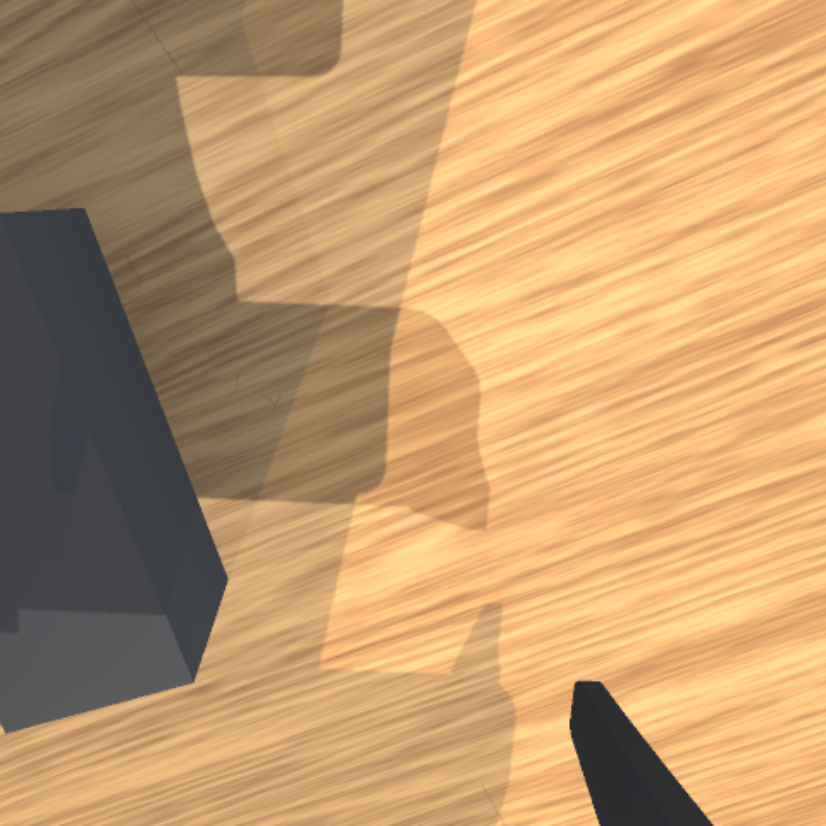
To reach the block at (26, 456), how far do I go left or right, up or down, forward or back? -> left: 0.05 metres, up: 0.04 metres, forward: 0.02 metres
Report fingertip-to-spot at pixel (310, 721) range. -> approx. 0.08 metres
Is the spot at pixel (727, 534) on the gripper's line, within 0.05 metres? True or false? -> false
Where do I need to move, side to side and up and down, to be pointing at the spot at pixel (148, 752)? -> left: 0.04 metres, down: 0.06 metres
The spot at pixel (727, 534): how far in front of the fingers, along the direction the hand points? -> approx. 0.06 metres
